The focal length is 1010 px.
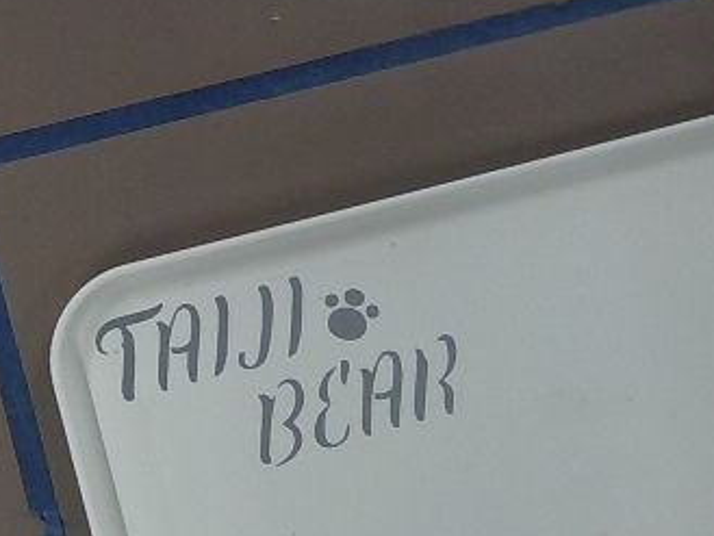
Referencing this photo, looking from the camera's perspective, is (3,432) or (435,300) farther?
(435,300)

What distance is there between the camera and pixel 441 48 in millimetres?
390

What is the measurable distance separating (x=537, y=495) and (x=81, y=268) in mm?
190

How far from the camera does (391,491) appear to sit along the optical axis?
1.240 feet

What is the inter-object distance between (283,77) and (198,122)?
36mm

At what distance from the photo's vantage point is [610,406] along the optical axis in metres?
0.40

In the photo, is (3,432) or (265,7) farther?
(265,7)

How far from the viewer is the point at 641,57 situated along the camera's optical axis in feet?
1.33

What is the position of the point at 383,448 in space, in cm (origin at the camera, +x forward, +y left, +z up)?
(37.8, -0.9, -6.7)

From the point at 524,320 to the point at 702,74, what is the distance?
0.390 ft

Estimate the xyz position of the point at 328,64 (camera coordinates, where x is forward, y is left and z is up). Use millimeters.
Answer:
(381, 11, 76)

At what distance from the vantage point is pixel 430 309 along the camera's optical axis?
384mm

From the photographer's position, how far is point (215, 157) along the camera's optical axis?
371 mm

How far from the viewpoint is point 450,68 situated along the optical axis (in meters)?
0.39

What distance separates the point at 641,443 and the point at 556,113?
0.13 metres

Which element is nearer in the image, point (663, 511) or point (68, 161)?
point (68, 161)

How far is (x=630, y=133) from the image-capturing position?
40.5 cm

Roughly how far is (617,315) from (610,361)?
0.02 meters

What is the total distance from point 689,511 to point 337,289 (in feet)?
0.52

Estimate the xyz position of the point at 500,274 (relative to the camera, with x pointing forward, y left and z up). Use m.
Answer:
(0.390, -0.053, -0.003)

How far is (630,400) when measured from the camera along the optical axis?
399 millimetres
